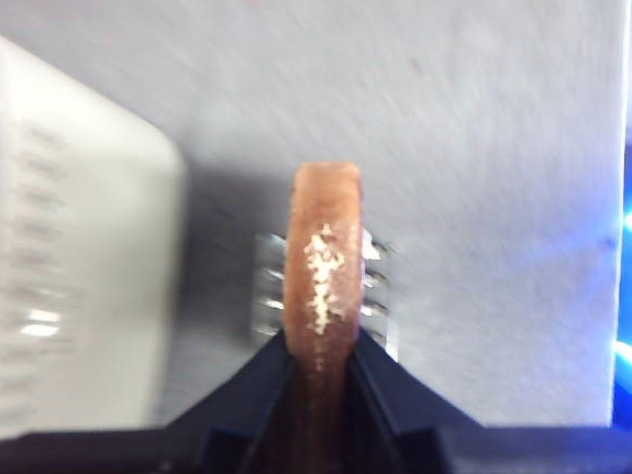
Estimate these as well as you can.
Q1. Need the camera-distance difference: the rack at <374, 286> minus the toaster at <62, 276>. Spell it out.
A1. nine centimetres

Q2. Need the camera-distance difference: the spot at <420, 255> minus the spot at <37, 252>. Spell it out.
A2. ten centimetres

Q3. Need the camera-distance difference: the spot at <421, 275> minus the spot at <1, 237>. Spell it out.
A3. twelve centimetres

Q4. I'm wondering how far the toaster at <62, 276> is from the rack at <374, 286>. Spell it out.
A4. eighteen centimetres

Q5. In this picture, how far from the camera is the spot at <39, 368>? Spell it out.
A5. twenty-three centimetres

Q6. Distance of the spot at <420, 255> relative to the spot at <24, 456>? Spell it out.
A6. twenty-eight centimetres

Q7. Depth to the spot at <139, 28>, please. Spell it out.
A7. thirty-eight centimetres

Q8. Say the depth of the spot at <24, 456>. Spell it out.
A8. five centimetres

